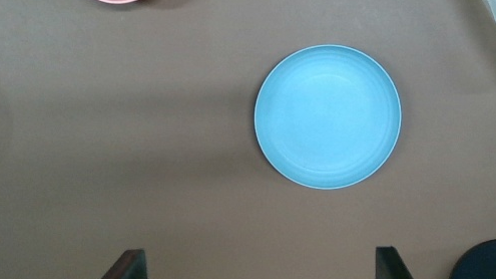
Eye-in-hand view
Query: Is the blue plate at <329, 108> positioned less than 50 centimetres from the arm's fingertips? (Y/N)
Result: Y
